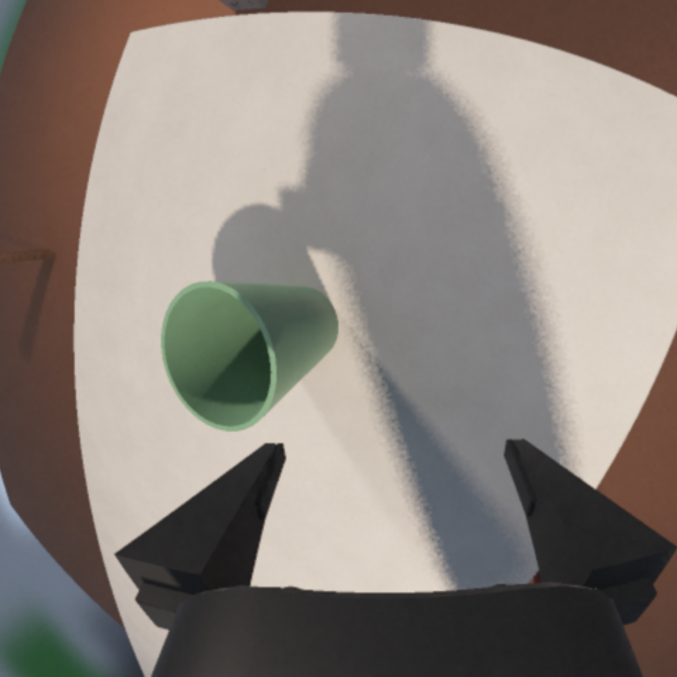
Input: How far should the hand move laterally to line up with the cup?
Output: 0.103m to the left.
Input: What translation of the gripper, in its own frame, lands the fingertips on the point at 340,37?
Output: 0.038m to the left, 0.197m up and 0.186m forward from the fingertips.
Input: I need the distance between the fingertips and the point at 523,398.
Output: The gap is 0.147m.
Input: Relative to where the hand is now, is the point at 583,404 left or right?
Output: right
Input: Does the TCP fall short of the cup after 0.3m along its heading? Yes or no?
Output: No.
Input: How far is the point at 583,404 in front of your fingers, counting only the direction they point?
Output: About 0.100m, forward only.
